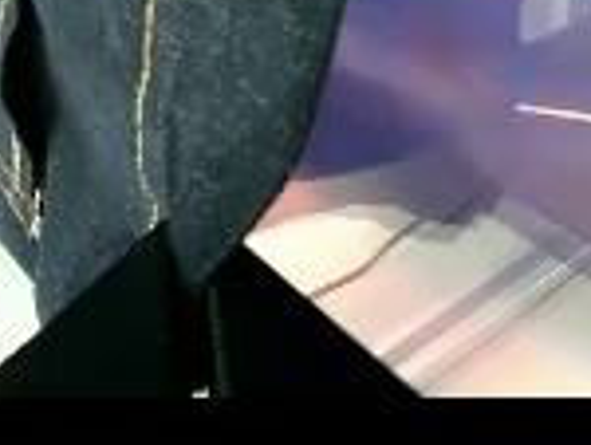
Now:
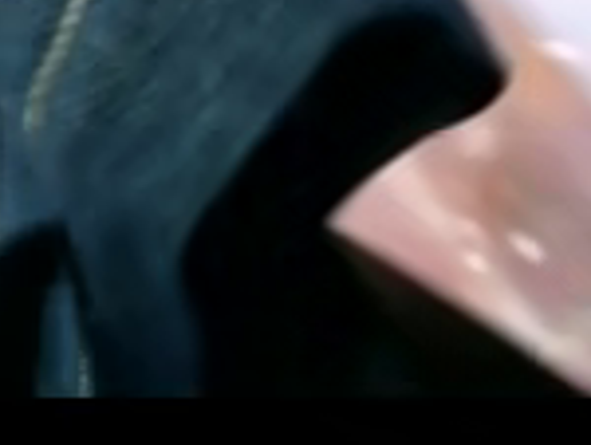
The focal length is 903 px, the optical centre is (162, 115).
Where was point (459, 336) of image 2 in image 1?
on the gripper
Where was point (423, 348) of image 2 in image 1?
on the gripper
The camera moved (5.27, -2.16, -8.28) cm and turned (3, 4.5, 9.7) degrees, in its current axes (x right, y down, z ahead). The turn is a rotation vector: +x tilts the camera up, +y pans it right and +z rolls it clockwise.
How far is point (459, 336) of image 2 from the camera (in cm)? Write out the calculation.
Same point in image 1: it moves with the camera, so can't triangulate
Estimated depth ~ 12.0 cm
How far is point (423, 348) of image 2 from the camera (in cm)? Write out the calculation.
Same point in image 1: it moves with the camera, so can't triangulate
Estimated depth ~ 11.6 cm
